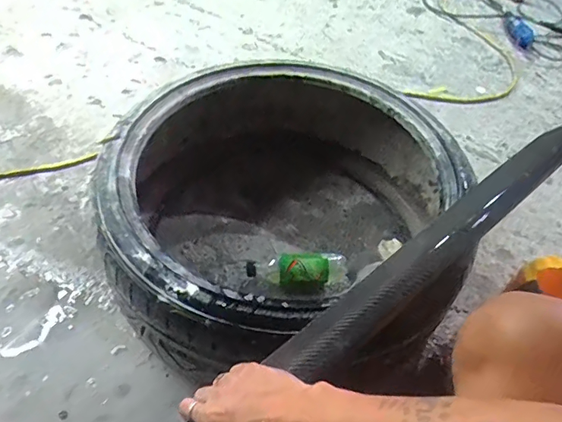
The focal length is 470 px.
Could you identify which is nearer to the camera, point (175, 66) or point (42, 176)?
point (42, 176)

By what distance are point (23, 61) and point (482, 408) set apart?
4.887 ft

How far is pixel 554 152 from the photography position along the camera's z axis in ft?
2.334

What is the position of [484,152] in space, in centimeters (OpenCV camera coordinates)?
(53.0, -15.3, 122.3)

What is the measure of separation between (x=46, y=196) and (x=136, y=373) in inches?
18.66

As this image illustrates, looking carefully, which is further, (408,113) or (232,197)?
(232,197)

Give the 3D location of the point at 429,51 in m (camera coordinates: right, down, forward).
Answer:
(0.532, -0.572, 1.679)

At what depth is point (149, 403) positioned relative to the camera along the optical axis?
75.4 centimetres

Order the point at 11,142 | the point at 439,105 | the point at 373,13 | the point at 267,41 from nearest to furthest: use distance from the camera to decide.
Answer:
the point at 11,142 < the point at 439,105 < the point at 267,41 < the point at 373,13

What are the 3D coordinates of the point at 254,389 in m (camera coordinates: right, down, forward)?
(-0.025, 0.170, 0.446)

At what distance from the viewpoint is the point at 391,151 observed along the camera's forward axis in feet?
3.263

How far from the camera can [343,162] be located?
3.643ft

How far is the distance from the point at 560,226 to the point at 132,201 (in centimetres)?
90.2

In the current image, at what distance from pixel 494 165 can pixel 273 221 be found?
60.0 cm

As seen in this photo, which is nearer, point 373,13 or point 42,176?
point 42,176

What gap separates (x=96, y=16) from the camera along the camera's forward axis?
1.581 m

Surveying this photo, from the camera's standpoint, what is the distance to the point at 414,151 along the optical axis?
94.4 centimetres

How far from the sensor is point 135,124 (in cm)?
81.1

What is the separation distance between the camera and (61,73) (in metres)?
1.346

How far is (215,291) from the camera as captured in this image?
608 mm

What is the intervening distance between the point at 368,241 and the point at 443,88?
0.707m

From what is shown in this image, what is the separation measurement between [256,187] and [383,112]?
31.5cm

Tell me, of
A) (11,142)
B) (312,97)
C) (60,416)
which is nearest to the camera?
(60,416)
